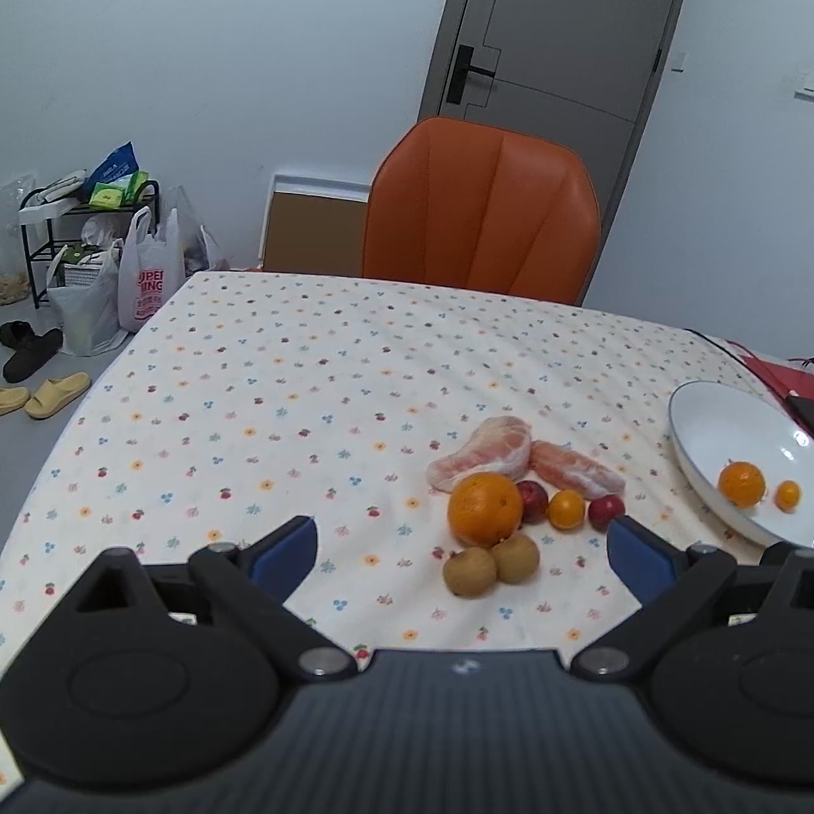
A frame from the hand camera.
Q1. From the viewpoint of someone standing in front of the camera but facing away from the lens, on which side, left or right, does the small orange fruit at (743, 484) sit relative to the large orange at (486, 507)?
A1. right

Q2. Counting pixel columns from the left edge, does the tan round fruit at (514, 557) sit in a higher-numbered column than the small orange fruit at (743, 484)?
A2. no

